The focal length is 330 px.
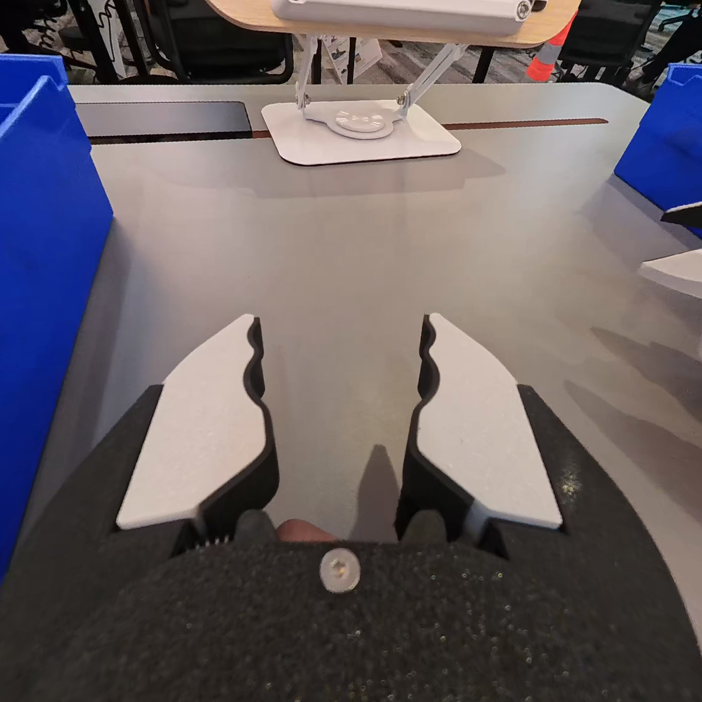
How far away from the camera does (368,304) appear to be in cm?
24.2

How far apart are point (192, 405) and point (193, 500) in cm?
2.7

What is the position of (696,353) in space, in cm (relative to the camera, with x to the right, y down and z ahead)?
(24.7, 0.1, 24.3)

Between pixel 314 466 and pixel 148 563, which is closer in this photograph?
pixel 148 563

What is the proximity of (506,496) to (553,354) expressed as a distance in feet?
0.66

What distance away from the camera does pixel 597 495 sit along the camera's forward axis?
0.07m

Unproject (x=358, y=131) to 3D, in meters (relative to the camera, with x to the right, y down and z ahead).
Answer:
(0.009, -0.264, 0.390)

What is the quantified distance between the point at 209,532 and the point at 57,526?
2.5cm

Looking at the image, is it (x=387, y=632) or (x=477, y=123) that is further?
(x=477, y=123)

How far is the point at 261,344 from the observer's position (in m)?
0.12

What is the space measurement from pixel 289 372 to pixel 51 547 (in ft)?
0.49

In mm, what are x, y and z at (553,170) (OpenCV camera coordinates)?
(243, -218, 396)

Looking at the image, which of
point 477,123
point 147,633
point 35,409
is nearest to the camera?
point 147,633

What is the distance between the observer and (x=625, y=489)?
181mm

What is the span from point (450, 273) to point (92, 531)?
0.26 meters

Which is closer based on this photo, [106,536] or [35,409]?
[106,536]

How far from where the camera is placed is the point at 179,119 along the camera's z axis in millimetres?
387

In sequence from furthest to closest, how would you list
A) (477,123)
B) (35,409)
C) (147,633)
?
(477,123) > (35,409) > (147,633)

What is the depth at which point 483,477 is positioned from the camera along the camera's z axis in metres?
0.07

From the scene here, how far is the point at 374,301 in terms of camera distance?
243mm

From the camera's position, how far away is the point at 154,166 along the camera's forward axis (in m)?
0.32

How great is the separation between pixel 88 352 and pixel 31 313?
4.7 centimetres

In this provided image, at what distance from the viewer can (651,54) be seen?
3.65 metres
